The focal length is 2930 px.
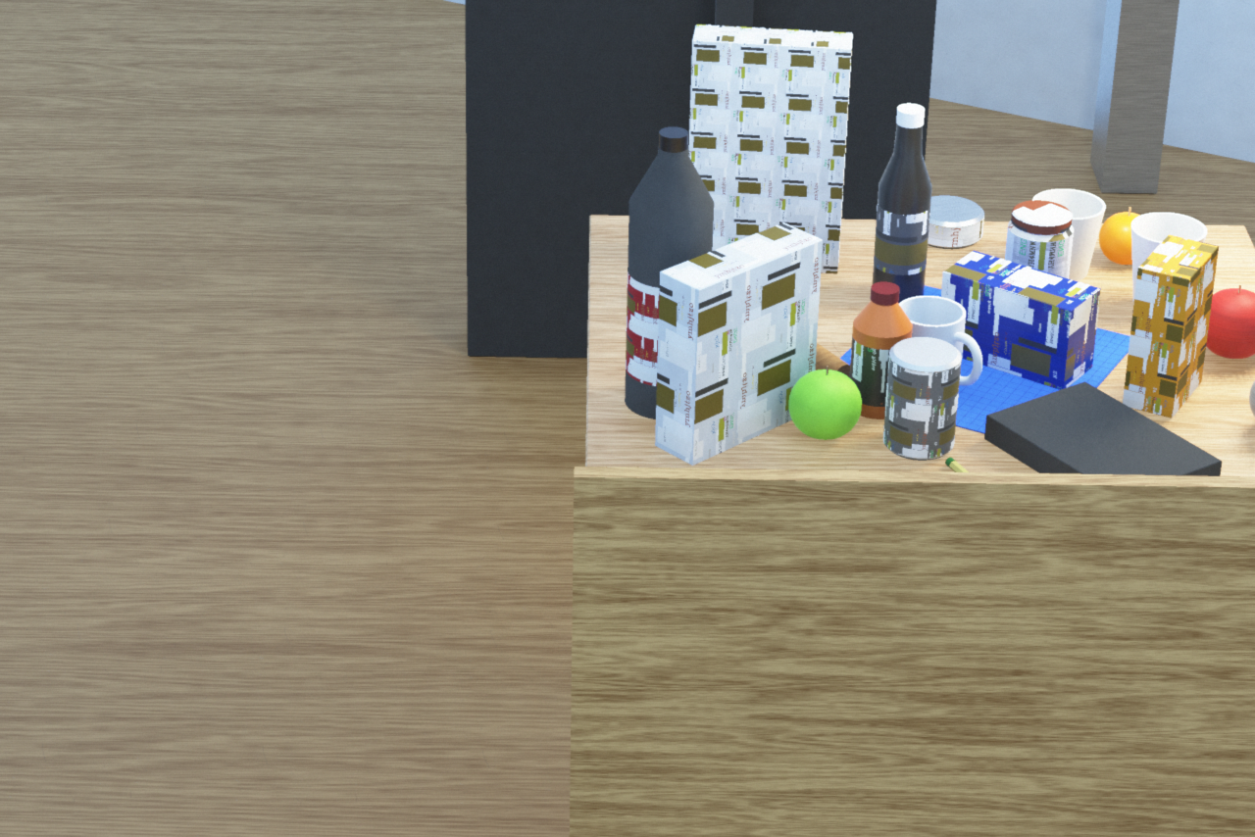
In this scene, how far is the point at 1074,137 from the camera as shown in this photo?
5.797 meters

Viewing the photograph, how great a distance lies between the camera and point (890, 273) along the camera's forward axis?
3.330 meters

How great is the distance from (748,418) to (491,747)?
40.62 inches

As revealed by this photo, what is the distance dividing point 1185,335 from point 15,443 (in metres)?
2.195

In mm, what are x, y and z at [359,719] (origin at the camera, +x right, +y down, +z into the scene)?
(-364, 410, 3984)

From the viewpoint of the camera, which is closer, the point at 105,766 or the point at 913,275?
the point at 913,275

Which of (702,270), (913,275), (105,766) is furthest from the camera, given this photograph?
(105,766)

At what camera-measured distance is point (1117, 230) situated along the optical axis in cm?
342.6

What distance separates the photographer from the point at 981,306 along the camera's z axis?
319.3cm

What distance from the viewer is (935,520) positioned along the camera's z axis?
2.709 metres

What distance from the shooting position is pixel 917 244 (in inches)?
130.44

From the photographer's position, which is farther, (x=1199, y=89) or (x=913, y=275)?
(x=1199, y=89)

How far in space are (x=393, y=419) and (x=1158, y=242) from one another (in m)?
1.758

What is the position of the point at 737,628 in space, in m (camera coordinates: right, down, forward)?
(0.104, 0.198, 2.765)

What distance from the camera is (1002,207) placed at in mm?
5499

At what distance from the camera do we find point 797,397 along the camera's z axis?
9.987 feet

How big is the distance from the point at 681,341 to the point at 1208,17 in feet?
9.654
